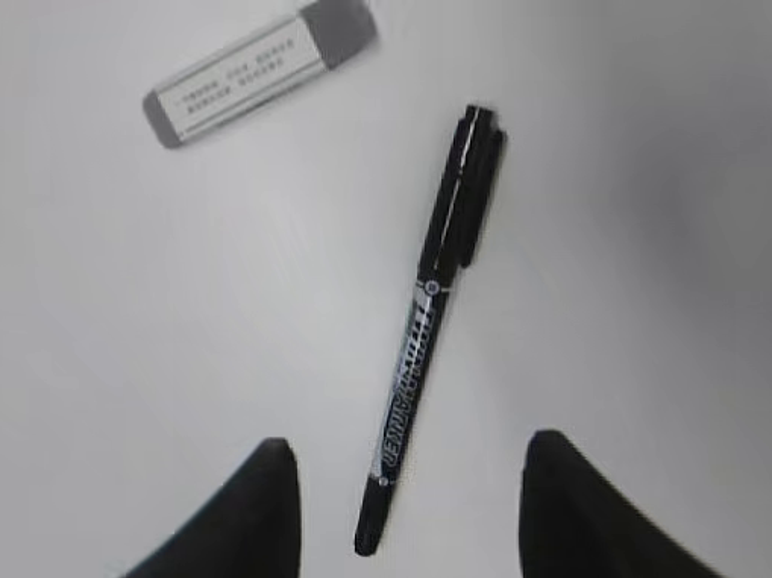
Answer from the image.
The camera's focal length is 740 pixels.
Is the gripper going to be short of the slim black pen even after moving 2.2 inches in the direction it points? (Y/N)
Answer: Y
